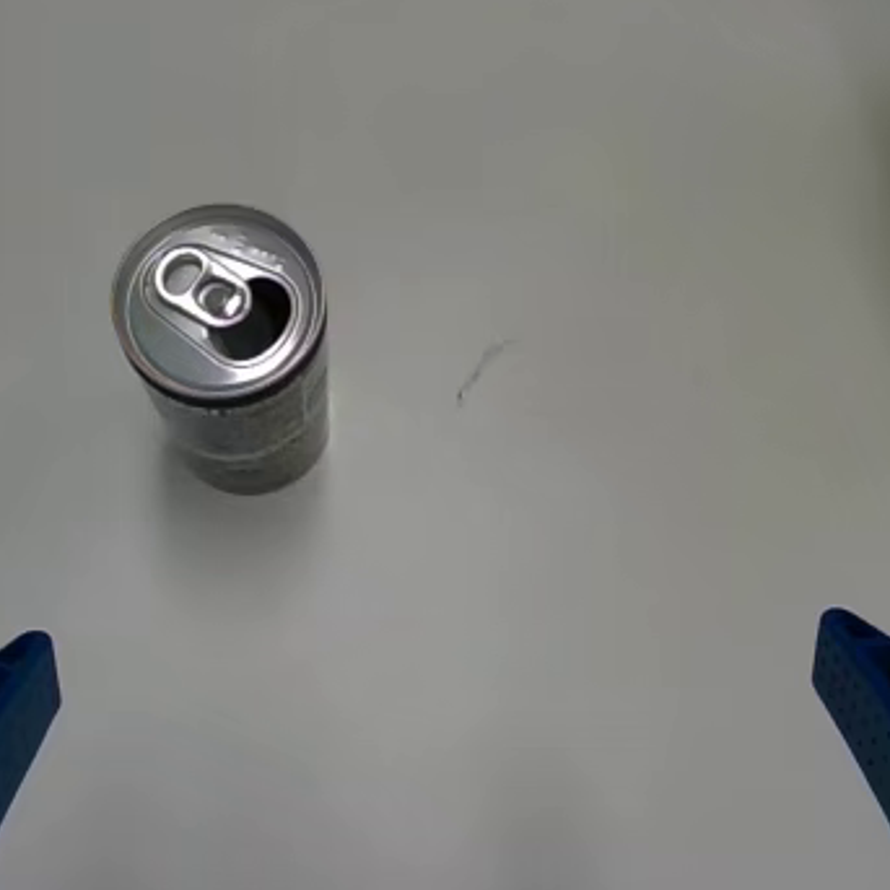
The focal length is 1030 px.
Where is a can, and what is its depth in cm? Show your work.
Position in the image: (232, 336)
Endpoints: (123, 348), (325, 348)
Size in the image = 325 - 123 = 202 px
True size ~ 4.8 cm
Depth = focal length * true size / size in the image = 1030 * 4.8 / 202 = 24.5 cm
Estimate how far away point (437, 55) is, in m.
0.399
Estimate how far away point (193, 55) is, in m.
0.384
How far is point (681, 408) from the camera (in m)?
0.359
